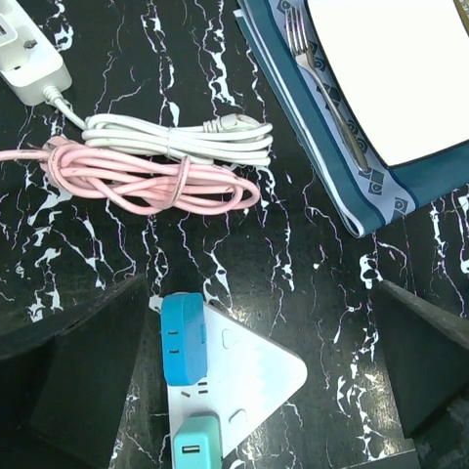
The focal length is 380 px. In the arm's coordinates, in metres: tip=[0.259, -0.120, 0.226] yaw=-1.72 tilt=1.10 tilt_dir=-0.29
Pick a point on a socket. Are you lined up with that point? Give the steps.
Socket: at (6, 34)
Where the gripper would land if lowered straight down: (206, 305)
Gap right in the picture ≈ -0.174 m
Gap up in the picture ≈ 0.210 m
Picture right, in the arm's axes = (cos(yaw), sin(yaw)) = (cos(-1.72), sin(-1.72)) = (-0.149, -0.989)
Picture up, in the arm's axes = (-sin(yaw), cos(yaw)) = (0.989, -0.149)
Move = gap right × picture right + gap up × picture up = -0.174 × (-0.149, -0.989) + 0.210 × (0.989, -0.149) = (0.234, 0.141) m
Goal = tip + move = (0.259, -0.120) + (0.234, 0.141) = (0.493, 0.021) m
Length of the move = √(0.234² + 0.141²) = 0.273 m
Lined up (within 0.02 m)? 0.273 ≥ 0.02, so no
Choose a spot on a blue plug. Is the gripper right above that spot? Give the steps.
Blue plug: at (184, 334)
Where the gripper would land if lowered straight down: (206, 305)
Gap right in the picture ≈ -0.021 m
Gap up in the picture ≈ -0.022 m
Picture right, in the arm's axes = (cos(yaw), sin(yaw)) = (cos(-1.72), sin(-1.72)) = (-0.149, -0.989)
Picture up, in the arm's axes = (-sin(yaw), cos(yaw)) = (0.989, -0.149)
Move = gap right × picture right + gap up × picture up = -0.021 × (-0.149, -0.989) + (-0.022) × (0.989, -0.149) = (-0.019, 0.024) m
Goal = tip + move = (0.259, -0.120) + (-0.019, 0.024) = (0.240, -0.096) m
Length of the move = √((-0.019)² + 0.024²) = 0.031 m
Lined up (within 0.02 m)? 0.031 ≥ 0.02, so no
